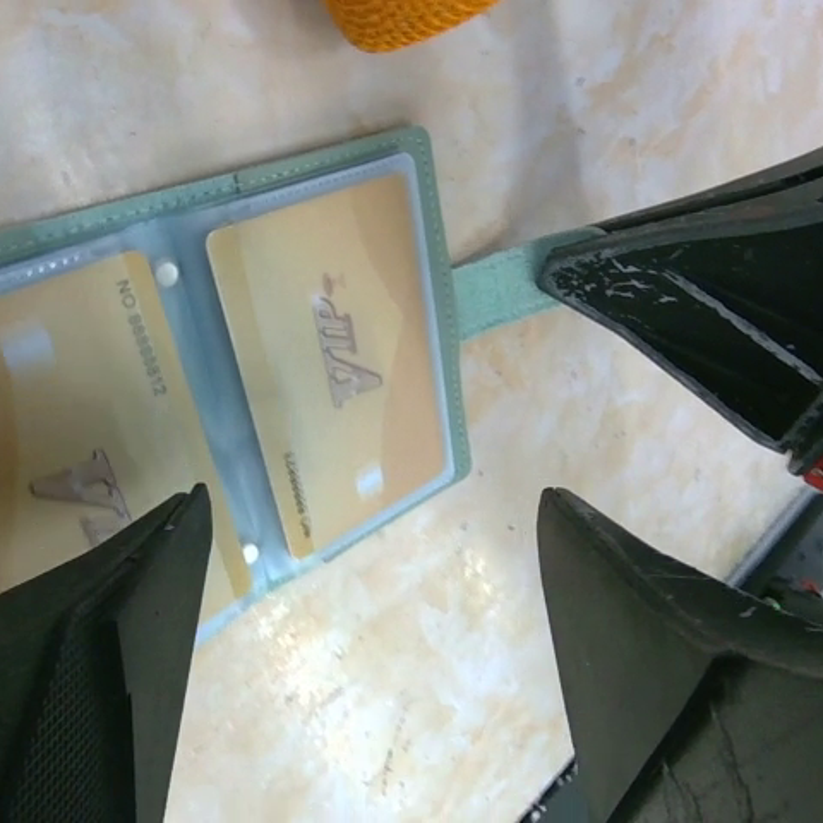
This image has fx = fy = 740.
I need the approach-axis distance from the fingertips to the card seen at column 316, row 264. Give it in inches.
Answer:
~2.4 in.
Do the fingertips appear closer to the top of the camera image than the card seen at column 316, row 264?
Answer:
No.
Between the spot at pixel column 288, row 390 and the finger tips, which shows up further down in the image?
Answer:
The finger tips.
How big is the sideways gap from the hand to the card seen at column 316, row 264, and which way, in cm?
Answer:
1.4 cm left.
